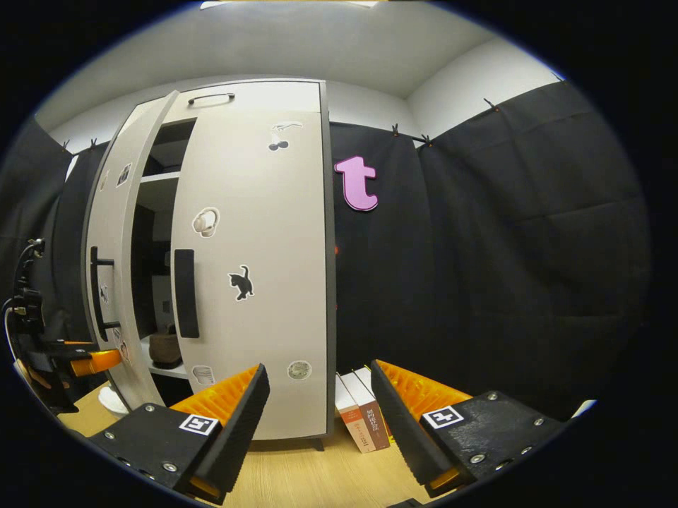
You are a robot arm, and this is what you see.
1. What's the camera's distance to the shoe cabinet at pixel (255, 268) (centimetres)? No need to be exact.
34
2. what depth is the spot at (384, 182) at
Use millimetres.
1037
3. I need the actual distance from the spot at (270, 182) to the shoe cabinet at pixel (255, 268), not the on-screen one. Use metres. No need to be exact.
0.17
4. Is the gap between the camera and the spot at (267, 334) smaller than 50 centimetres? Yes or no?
Yes.
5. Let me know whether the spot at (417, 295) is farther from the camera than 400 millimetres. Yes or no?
Yes.
